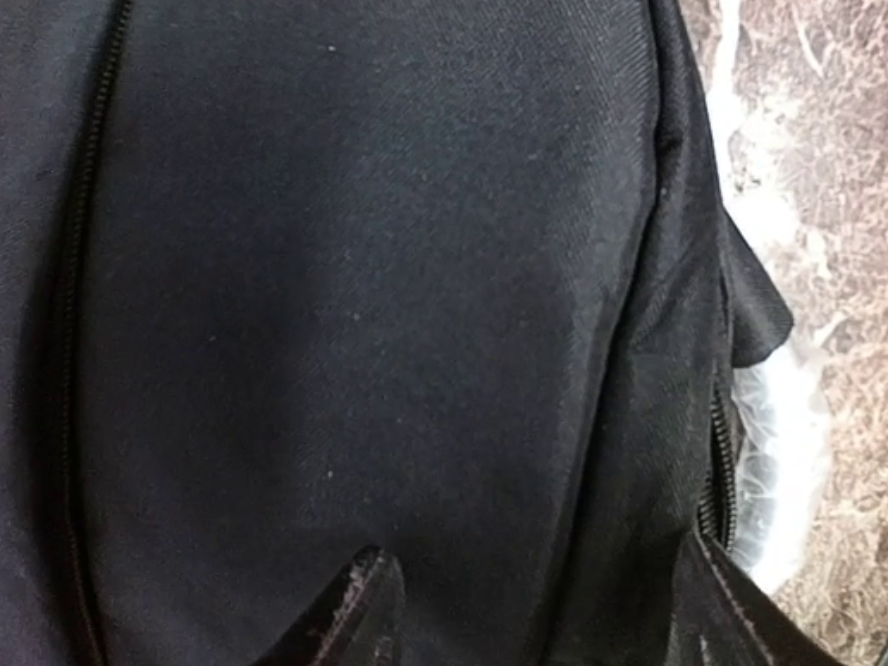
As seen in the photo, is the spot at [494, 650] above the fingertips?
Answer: No.
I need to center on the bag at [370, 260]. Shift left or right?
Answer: I'm going with left.
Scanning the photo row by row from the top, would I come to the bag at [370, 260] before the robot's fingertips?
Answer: Yes.
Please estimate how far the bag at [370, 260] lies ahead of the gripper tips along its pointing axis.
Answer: Approximately 0.042m.
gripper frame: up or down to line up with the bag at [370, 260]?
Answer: It's up.
